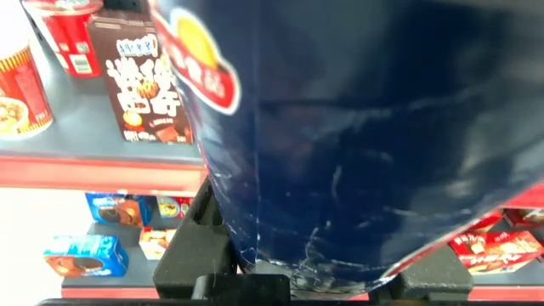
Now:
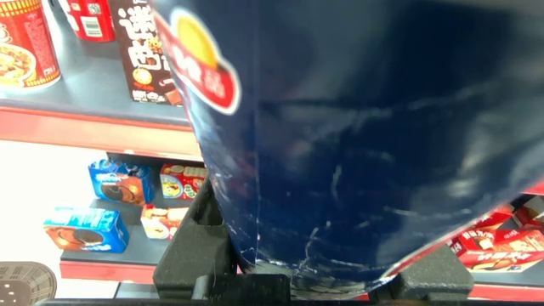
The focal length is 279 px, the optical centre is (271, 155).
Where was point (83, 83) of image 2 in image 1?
[75, 125]
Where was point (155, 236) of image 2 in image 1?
[155, 258]
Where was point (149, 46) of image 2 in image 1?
[137, 92]
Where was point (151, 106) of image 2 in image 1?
[143, 146]
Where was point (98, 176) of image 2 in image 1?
[95, 201]
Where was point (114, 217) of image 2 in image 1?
[113, 242]
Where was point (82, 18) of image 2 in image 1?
[70, 56]
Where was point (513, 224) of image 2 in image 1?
[505, 224]
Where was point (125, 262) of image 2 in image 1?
[125, 285]
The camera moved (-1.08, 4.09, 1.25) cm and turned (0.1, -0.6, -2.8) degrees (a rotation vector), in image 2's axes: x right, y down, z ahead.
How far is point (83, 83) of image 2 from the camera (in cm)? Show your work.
In image 1: (75, 125)
Lens distortion: small
With the camera's turn undone = (75, 125) rotated by (-0.1, 0.6, 2.8) degrees = (81, 116)
Disparity in y = 116 − 83 = 33 px
Pixels from centre = 116 − 155 = -39 px
Depth = (focal length × move down − pixels from centre × move ahead) / disparity = (279 × 4.09 − (-39) × 1.25) / 33 = (1141.11 − (-48.75)) / 33 = 1189.86 / 33 = 36.1 cm
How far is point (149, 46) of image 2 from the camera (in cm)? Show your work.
In image 1: (137, 92)
Lens distortion: small
With the camera's turn undone = (137, 92) rotated by (-0.1, 0.6, 2.8) degrees = (144, 86)
Disparity in y = 86 − 46 = 40 px
Pixels from centre = 86 − 155 = -69 px
Depth = (focal length × move down − pixels from centre × move ahead) / disparity = (279 × 4.09 − (-69) × 1.25) / 40 = (1141.11 − (-86.25)) / 40 = 1227.36 / 40 = 30.7 cm
